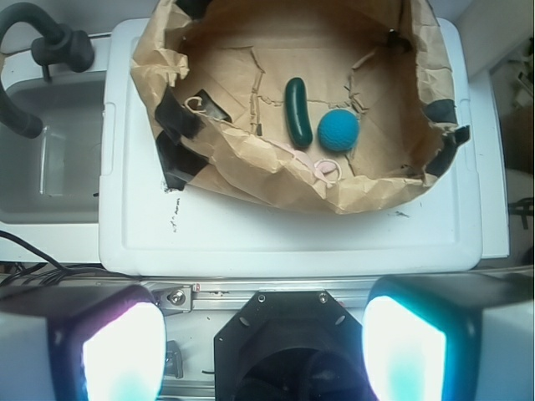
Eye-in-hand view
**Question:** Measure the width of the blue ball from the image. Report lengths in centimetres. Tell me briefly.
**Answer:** 4.1 centimeters wide.

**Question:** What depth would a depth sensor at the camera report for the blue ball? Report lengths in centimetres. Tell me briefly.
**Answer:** Its depth is about 27.5 centimeters.

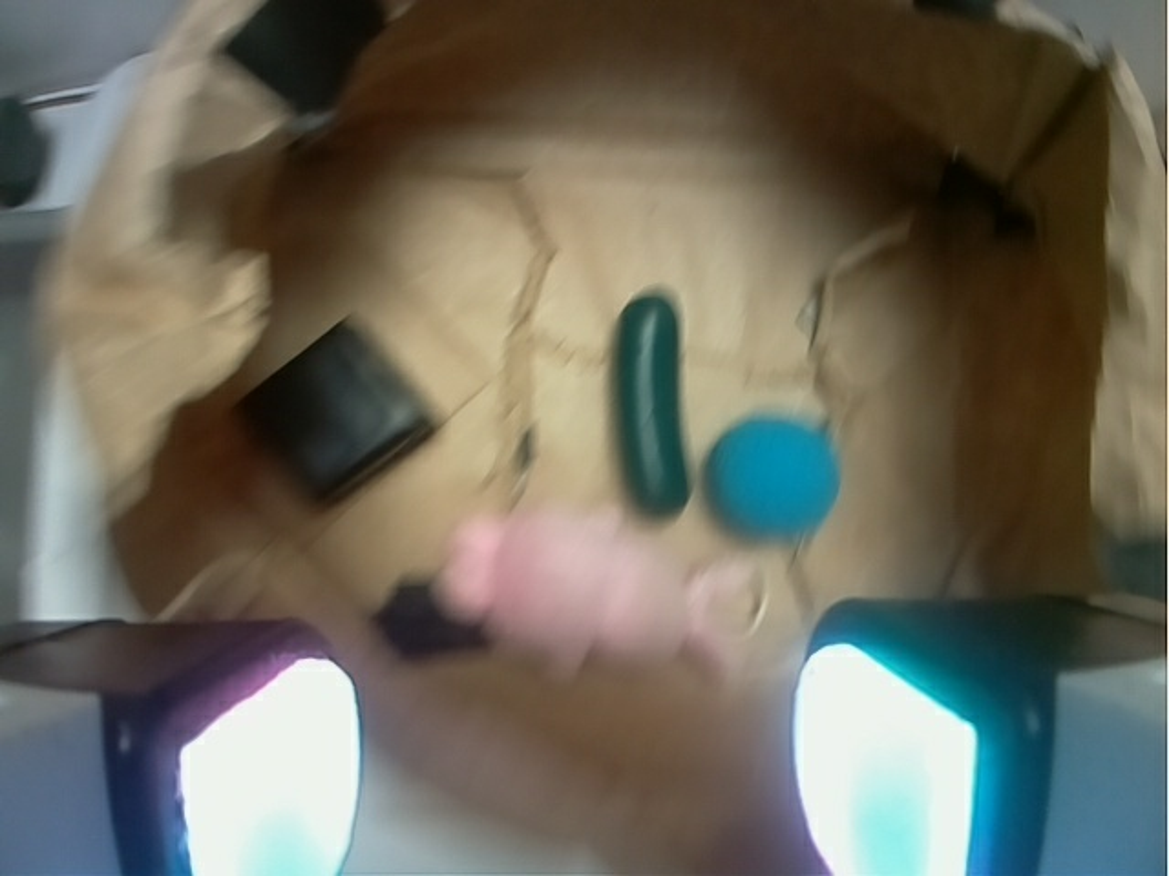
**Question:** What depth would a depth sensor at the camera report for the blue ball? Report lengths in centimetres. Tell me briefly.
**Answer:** Its depth is about 18.9 centimeters.

